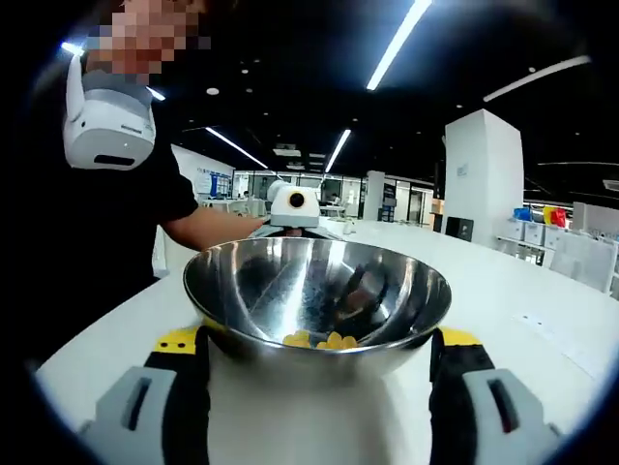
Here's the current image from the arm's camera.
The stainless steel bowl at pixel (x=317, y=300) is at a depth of 19.9 cm.
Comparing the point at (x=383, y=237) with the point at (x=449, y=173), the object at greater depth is the point at (x=449, y=173).
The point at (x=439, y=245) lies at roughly 78.7 cm from the camera.
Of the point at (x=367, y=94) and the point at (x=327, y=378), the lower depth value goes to the point at (x=327, y=378).
